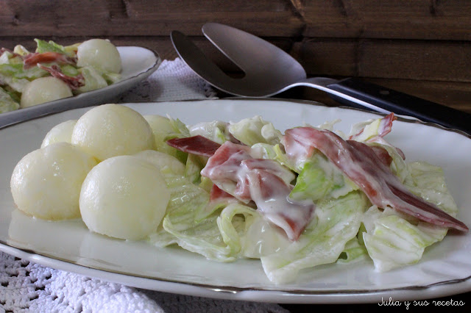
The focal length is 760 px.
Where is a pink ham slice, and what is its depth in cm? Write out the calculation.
Location: (368, 174)
Edges: (291, 128), (466, 230)
Apparent size = √((466 - 291)² + (230 - 128)²) = 203 px
True size ≈ 8.4 cm
Distance from the camera = focal length · true size / apparent size = 760 · 8.4 / 203 = 31.4 cm
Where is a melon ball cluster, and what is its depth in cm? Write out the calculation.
Location: (98, 173)
Edges: (12, 176), (184, 170)
Apparent size = √((184 - 12)² + (176 - 170)²) = 172 px
True size ≈ 7.6 cm
Distance from the camera = focal length · true size / apparent size = 760 · 7.6 / 172 = 33.6 cm
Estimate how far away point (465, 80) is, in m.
0.625
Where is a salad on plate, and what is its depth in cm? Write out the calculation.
Location: (239, 189)
Edges: (18, 167), (456, 211)
Apparent size = √((456 - 18)² + (211 - 167)²) = 440 px
True size ≈ 18.5 cm
Distance from the camera = focal length · true size / apparent size = 760 · 18.5 / 440 = 32.0 cm
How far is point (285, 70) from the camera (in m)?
0.610
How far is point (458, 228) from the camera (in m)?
0.301
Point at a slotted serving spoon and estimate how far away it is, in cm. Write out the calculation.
Location: (292, 73)
Edges: (173, 42), (469, 124)
Apparent size = √((469 - 173)² + (124 - 42)²) = 307 px
True size ≈ 23.8 cm
Distance from the camera = focal length · true size / apparent size = 760 · 23.8 / 307 = 58.9 cm
